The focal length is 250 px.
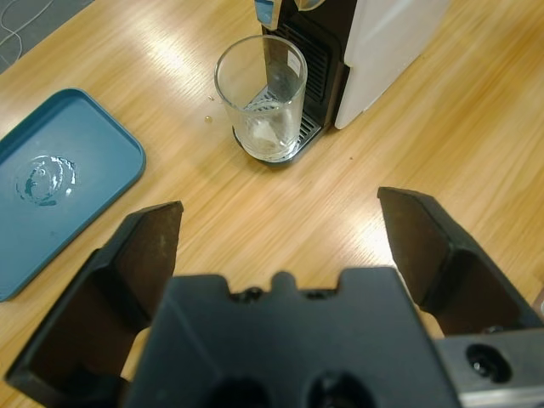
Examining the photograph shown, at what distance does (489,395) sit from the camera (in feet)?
0.138

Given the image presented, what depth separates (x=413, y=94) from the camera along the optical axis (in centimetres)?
31.2

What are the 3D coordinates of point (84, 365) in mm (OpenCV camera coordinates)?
(-51, 38, 65)

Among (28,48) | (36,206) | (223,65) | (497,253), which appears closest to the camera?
(223,65)

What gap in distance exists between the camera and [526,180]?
282mm

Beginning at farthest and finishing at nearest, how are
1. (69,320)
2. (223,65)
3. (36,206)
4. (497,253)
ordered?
(36,206), (497,253), (223,65), (69,320)

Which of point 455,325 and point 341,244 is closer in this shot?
point 455,325

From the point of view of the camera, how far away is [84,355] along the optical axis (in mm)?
66

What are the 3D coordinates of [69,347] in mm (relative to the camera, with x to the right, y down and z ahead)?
(-52, 31, 61)

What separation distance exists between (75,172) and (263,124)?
0.811ft

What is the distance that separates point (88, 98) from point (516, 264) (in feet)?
1.735

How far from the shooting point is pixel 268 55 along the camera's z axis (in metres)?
0.224

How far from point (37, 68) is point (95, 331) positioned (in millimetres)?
458

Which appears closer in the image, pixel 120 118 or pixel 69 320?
pixel 69 320

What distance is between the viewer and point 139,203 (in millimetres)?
288

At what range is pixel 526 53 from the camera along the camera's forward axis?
32.3 cm

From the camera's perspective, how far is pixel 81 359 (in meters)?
0.064

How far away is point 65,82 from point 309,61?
1.099ft

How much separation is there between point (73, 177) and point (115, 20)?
0.794 feet

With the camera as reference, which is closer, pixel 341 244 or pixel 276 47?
pixel 276 47

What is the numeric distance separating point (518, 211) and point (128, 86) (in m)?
0.491

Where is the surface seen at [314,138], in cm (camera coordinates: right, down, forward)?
(4.1, -9.0, 27.9)

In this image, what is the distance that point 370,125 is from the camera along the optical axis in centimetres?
30.4
